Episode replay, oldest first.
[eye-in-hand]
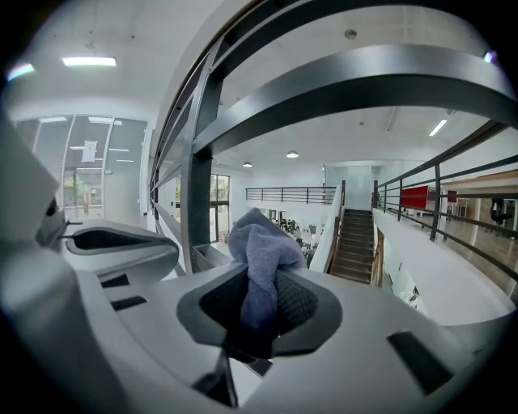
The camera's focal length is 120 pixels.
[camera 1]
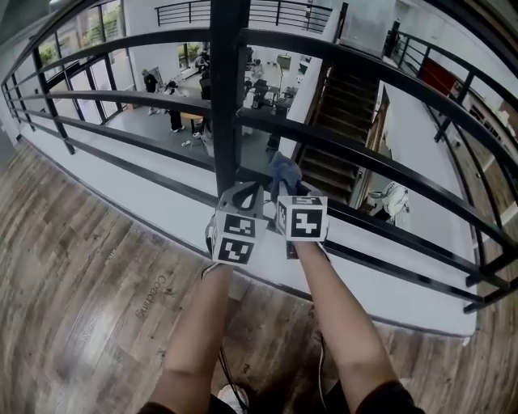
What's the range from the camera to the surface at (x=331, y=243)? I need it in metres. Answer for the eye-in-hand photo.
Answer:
roughly 3.4 m
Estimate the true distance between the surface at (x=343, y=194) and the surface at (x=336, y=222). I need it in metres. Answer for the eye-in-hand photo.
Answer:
roughly 2.2 m
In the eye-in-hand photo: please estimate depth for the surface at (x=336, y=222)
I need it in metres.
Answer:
roughly 3.6 m
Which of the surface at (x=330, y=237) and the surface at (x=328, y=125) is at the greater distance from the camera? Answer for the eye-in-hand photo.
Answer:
the surface at (x=328, y=125)
